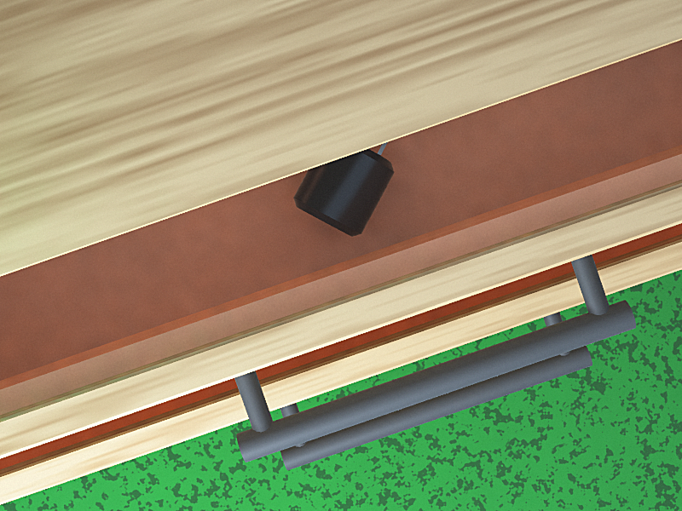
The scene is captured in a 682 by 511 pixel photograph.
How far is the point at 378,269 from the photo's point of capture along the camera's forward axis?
37.4 centimetres

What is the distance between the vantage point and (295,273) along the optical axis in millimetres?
454

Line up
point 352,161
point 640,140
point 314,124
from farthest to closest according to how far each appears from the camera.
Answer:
point 640,140, point 352,161, point 314,124

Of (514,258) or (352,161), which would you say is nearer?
(514,258)

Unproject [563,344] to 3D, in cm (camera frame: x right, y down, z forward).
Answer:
(8.0, 3.2, 40.1)

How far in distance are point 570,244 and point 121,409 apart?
152 mm

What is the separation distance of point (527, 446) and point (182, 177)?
411mm

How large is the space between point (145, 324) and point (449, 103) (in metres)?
0.175

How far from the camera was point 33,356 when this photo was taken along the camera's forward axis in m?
0.455

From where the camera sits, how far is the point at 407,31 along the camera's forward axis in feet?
1.125

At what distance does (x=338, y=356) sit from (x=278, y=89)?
0.161m

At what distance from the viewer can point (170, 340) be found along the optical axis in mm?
375

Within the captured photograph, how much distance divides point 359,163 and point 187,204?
9.4cm

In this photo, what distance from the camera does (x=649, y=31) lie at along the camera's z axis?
1.125 feet

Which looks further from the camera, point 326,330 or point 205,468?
point 205,468

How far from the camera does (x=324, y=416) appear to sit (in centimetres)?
40.2

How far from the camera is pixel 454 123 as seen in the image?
453 mm

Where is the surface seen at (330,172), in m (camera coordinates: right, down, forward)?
(-0.004, -0.031, 0.421)

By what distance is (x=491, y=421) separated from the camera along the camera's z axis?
0.693m

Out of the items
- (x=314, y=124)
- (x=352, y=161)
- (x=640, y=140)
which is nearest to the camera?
(x=314, y=124)

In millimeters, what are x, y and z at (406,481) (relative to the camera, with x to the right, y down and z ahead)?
(40, 140, 694)
